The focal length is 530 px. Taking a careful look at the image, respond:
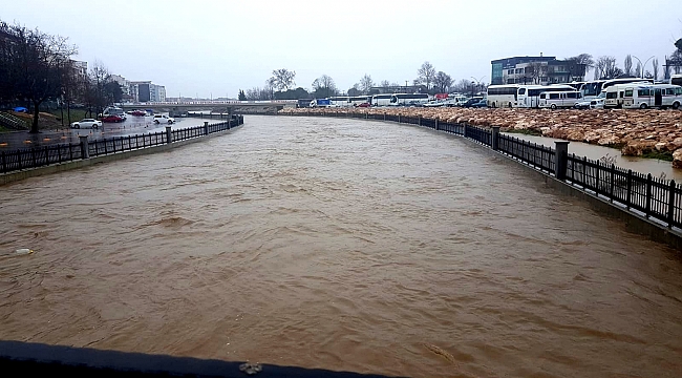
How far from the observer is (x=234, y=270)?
9.45 metres

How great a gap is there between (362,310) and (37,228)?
362 inches

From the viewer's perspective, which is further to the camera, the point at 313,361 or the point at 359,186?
the point at 359,186

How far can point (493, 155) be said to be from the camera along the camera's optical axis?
81.6 feet

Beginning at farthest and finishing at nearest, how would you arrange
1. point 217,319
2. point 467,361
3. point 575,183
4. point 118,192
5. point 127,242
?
1. point 118,192
2. point 575,183
3. point 127,242
4. point 217,319
5. point 467,361

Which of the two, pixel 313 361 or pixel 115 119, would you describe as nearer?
pixel 313 361

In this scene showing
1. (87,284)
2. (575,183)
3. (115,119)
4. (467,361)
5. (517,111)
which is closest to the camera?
(467,361)

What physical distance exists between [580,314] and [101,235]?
386 inches

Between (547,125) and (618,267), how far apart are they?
28.6m

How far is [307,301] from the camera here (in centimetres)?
800

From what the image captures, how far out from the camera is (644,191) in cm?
1068

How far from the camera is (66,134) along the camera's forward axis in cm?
4422

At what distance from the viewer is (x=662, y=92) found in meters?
45.1

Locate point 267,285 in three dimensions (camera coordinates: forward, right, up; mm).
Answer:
(8711, -1211, -1571)

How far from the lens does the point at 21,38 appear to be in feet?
152

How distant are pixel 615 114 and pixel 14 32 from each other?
54.1 meters

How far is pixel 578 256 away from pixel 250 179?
13106 mm

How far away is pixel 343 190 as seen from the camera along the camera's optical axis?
1738 centimetres

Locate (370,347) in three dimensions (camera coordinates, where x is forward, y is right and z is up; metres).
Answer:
(6.50, 0.37, -1.93)

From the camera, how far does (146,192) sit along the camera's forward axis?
17453mm

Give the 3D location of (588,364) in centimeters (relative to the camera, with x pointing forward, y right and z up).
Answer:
(602, 280, -199)

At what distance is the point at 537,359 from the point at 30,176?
19994 millimetres
